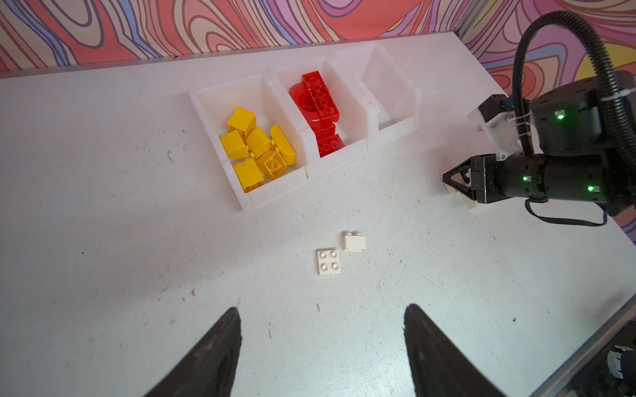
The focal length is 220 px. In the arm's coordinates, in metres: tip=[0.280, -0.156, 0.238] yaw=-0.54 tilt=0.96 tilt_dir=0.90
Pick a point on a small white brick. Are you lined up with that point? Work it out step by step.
Small white brick: pixel (354, 242)
Where the gripper would land, going straight down: (285, 320)
Offset right in the picture ~ 0.096 m
Offset up in the picture ~ 0.098 m
Picture right, in the arm's axes = (cos(yaw), sin(yaw)) = (cos(-0.54), sin(-0.54)) = (0.858, -0.514)
Picture up, in the arm's axes = (-sin(yaw), cos(yaw)) = (0.514, 0.858)
Move = offset right * picture right + offset up * picture up = 0.096 * (0.858, -0.514) + 0.098 * (0.514, 0.858) = (0.133, 0.035) m
Target = tip + move = (0.280, -0.156) + (0.133, 0.035) = (0.413, -0.121) m
Length of the move = sqrt(0.133**2 + 0.035**2) = 0.138 m
Lined up (within 0.02 m)? 0.138 >= 0.02, so no
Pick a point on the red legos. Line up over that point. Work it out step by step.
Red legos: pixel (318, 103)
Where the gripper would land, going straight down: (285, 320)
Offset right in the picture ~ 0.032 m
Offset up in the picture ~ 0.314 m
Picture right, in the arm's axes = (cos(yaw), sin(yaw)) = (cos(-0.54), sin(-0.54)) = (0.858, -0.514)
Picture up, in the arm's axes = (-sin(yaw), cos(yaw)) = (0.514, 0.858)
Move = offset right * picture right + offset up * picture up = 0.032 * (0.858, -0.514) + 0.314 * (0.514, 0.858) = (0.189, 0.253) m
Target = tip + move = (0.280, -0.156) + (0.189, 0.253) = (0.469, 0.097) m
Length of the move = sqrt(0.189**2 + 0.253**2) = 0.316 m
Lined up before the move (within 0.02 m)? 0.316 >= 0.02, so no
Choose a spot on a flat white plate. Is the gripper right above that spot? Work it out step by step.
Flat white plate: pixel (329, 261)
Where the gripper would land, going straight down: (285, 320)
Offset right in the picture ~ 0.058 m
Offset up in the picture ~ 0.071 m
Picture right, in the arm's axes = (cos(yaw), sin(yaw)) = (cos(-0.54), sin(-0.54)) = (0.858, -0.514)
Picture up, in the arm's axes = (-sin(yaw), cos(yaw)) = (0.514, 0.858)
Move = offset right * picture right + offset up * picture up = 0.058 * (0.858, -0.514) + 0.071 * (0.514, 0.858) = (0.086, 0.031) m
Target = tip + move = (0.280, -0.156) + (0.086, 0.031) = (0.366, -0.125) m
Length of the move = sqrt(0.086**2 + 0.031**2) = 0.091 m
Lined up (within 0.02 m)? 0.091 >= 0.02, so no
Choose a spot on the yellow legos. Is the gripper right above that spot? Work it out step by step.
Yellow legos: pixel (256, 151)
Where the gripper would land, going straight down: (285, 320)
Offset right in the picture ~ -0.065 m
Offset up in the picture ~ 0.227 m
Picture right, in the arm's axes = (cos(yaw), sin(yaw)) = (cos(-0.54), sin(-0.54)) = (0.858, -0.514)
Picture up, in the arm's axes = (-sin(yaw), cos(yaw)) = (0.514, 0.858)
Move = offset right * picture right + offset up * picture up = -0.065 * (0.858, -0.514) + 0.227 * (0.514, 0.858) = (0.061, 0.228) m
Target = tip + move = (0.280, -0.156) + (0.061, 0.228) = (0.341, 0.072) m
Length of the move = sqrt(0.061**2 + 0.228**2) = 0.236 m
Lined up (within 0.02 m)? 0.236 >= 0.02, so no
